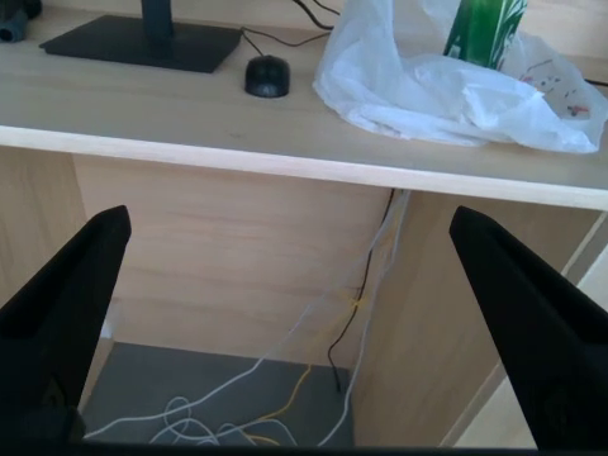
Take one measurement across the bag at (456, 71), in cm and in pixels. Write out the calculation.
Real span ≈ 27.0 cm
Edges: (323, 57), (594, 87)
Apparent span = √((594 − 323)² + (87 − 57)²) = 273 px
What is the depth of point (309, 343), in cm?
114.4
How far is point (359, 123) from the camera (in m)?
0.392
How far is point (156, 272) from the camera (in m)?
1.070
